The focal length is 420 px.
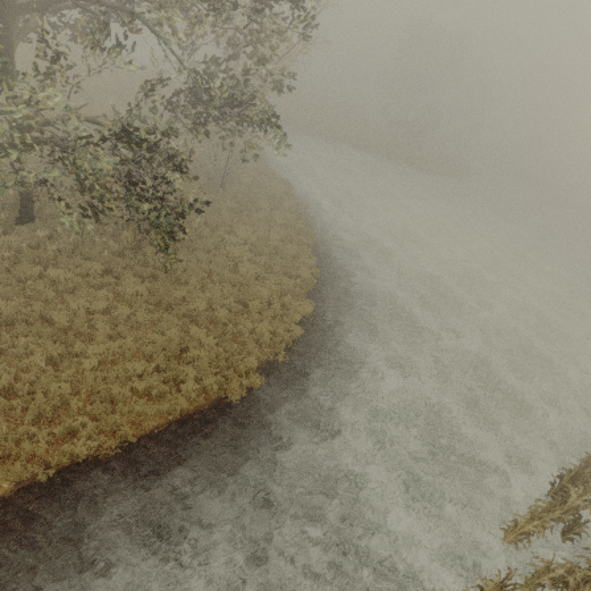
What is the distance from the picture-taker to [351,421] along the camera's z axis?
40.7 feet

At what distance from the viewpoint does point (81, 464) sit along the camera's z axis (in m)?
8.77

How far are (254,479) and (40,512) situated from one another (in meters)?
4.33

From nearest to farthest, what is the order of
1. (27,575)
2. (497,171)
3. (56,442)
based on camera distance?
1. (27,575)
2. (56,442)
3. (497,171)

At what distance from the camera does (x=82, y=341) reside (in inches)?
456

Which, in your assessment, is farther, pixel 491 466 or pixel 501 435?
pixel 501 435

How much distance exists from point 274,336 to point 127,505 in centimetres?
729

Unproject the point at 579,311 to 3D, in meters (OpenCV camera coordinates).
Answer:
(19.20, 1.15, 27.77)

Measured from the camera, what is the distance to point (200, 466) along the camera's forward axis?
961cm

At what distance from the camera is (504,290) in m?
26.3

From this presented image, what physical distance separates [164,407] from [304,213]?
55.5ft

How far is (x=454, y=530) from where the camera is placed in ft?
33.9

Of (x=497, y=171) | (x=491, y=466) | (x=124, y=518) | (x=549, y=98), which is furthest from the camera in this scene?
(x=549, y=98)

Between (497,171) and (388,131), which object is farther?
(497,171)

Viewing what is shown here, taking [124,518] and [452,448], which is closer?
[124,518]

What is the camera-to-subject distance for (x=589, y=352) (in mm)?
22708

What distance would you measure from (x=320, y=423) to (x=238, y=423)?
8.06ft

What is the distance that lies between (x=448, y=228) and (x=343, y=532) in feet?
94.1

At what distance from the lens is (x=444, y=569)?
933 centimetres
